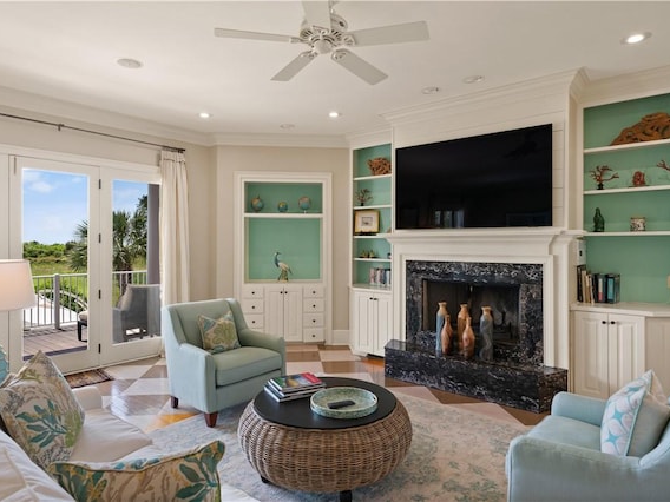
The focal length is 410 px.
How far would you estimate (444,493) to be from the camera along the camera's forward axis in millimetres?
2264

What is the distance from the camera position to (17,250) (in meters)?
3.98

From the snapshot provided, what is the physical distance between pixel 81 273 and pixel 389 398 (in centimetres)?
371

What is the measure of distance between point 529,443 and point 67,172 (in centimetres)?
476

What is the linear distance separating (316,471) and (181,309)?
2.07 meters

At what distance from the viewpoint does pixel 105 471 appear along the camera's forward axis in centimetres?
104

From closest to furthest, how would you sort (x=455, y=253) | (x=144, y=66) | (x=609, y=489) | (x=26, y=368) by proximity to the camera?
(x=609, y=489) < (x=26, y=368) < (x=144, y=66) < (x=455, y=253)

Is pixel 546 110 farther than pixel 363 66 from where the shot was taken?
Yes

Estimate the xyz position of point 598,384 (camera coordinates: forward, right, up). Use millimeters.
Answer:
(3536, 2267, -1150)

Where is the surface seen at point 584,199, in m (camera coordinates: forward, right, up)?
(3.90, 2.36, 0.49)

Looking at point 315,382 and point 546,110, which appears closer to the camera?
point 315,382

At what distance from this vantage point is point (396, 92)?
3.99m

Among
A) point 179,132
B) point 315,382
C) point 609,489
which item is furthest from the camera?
point 179,132

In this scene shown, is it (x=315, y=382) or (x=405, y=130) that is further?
(x=405, y=130)

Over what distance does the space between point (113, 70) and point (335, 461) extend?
344cm

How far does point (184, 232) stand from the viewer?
5.21 m

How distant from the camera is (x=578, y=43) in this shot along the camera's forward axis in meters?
2.97

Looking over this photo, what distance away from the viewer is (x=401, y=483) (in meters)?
2.35

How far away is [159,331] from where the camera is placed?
5.22 metres

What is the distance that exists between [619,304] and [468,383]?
1.49m

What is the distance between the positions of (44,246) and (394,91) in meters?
3.85

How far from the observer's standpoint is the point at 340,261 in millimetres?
5699

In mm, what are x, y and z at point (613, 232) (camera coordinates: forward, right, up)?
(3625, 2459, 161)
